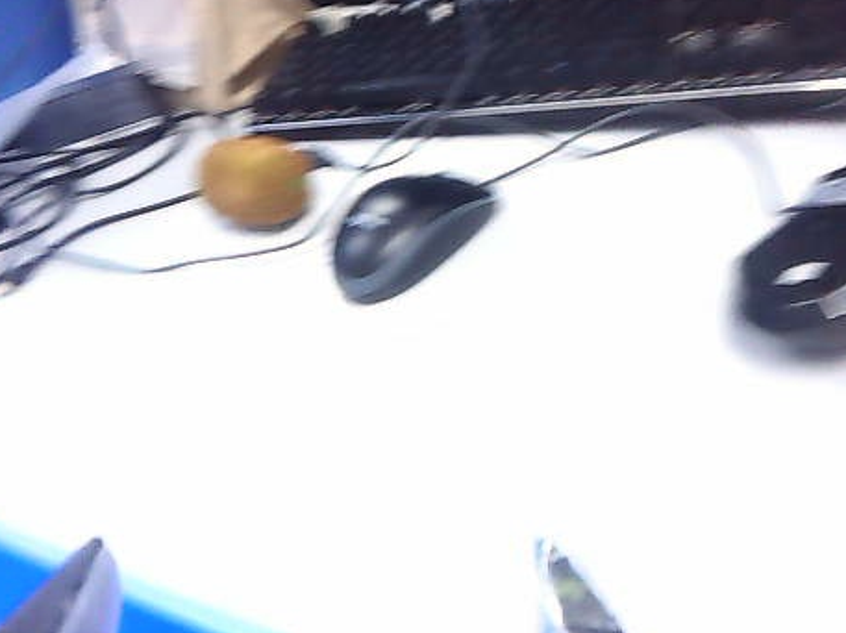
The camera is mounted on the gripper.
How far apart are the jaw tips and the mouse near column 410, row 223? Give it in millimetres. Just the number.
329
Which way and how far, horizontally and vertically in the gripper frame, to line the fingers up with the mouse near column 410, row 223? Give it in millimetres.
right by 7 and down by 140
